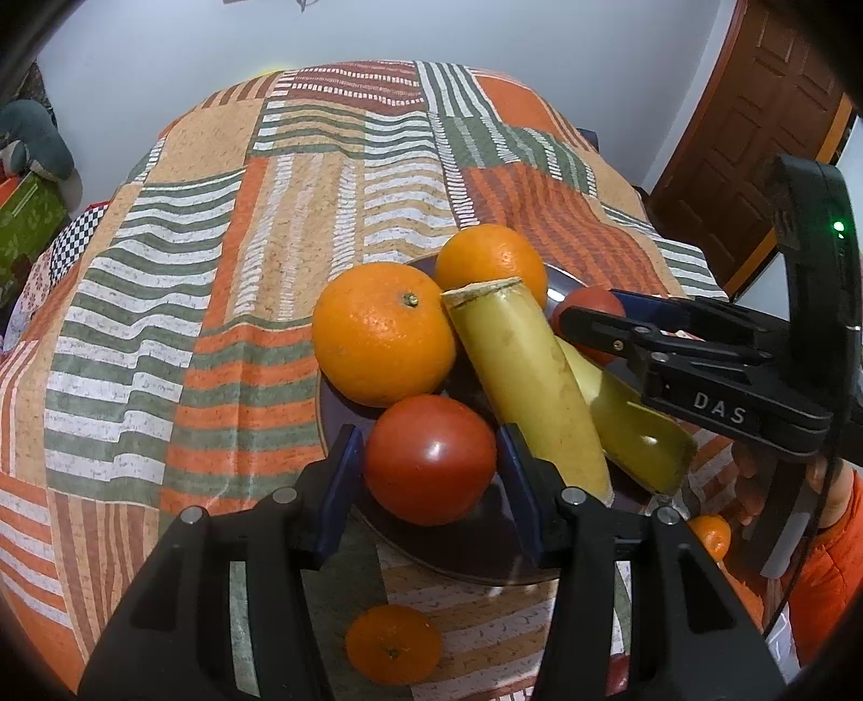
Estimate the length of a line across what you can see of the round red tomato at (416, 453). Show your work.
Actual size ≈ 4.4 cm
Edges: (372, 429), (485, 491)
Apparent size = √((485 − 372)² + (491 − 429)²) = 129 px
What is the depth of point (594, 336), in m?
0.142
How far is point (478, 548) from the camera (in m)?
0.122
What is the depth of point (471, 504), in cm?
10.5
